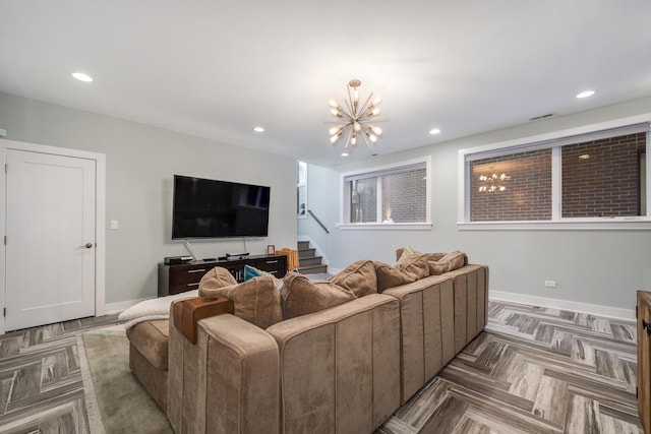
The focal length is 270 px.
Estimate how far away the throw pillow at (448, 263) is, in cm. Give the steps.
Opposite edges: (429, 268), (467, 257)
True size ≈ 39.0 cm
Size in pixels = √((467 - 429)² + (268 - 257)²) = 40 px
Distance from the camera = focal length · true size / size in pixels = 270 · 39.0 / 40 = 263.2 cm
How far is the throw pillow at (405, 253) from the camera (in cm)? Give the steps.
Opposite edges: (396, 260), (415, 251)
True size ≈ 26.1 cm
Size in pixels = √((415 - 396)² + (260 - 251)²) = 21 px
Distance from the camera = focal length · true size / size in pixels = 270 · 26.1 / 21 = 335.6 cm
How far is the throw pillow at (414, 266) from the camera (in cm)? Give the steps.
Opposite edges: (396, 266), (429, 267)
True size ≈ 27.2 cm
Size in pixels = √((429 - 396)² + (267 - 266)²) = 33 px
Distance from the camera = focal length · true size / size in pixels = 270 · 27.2 / 33 = 222.5 cm
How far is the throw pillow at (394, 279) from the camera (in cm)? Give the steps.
Opposite edges: (377, 280), (415, 280)
True size ≈ 26.8 cm
Size in pixels = 415 - 377 = 38 px
Distance from the camera = focal length · true size / size in pixels = 270 · 26.8 / 38 = 190.4 cm
